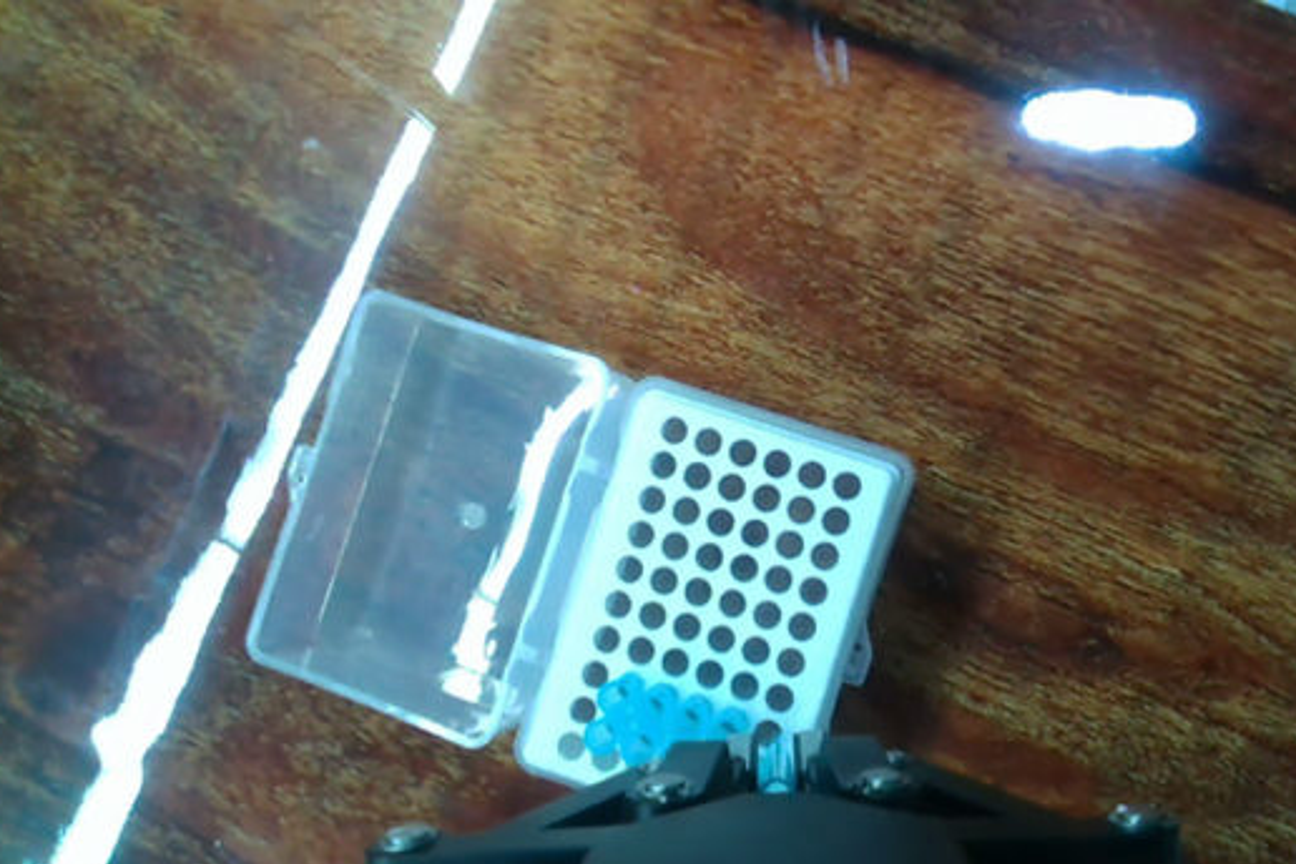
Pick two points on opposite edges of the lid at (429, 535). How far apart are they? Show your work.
Real size ≈ 13.1 cm
Edge pixels: (374, 706), (497, 332)
Size in pixels = √((497 - 374)² + (706 - 332)²) = 394 px
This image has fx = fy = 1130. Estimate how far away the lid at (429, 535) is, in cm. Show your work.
Depth = focal length · real size / size in pixels = 1130 · 13.1 / 394 = 37.6 cm
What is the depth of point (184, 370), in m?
0.394
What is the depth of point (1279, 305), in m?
0.372
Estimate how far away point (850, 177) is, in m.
0.383
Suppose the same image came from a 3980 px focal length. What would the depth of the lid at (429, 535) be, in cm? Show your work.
Depth = focal length · real size / size in pixels = 3980 · 13.1 / 394 = 132.3 cm
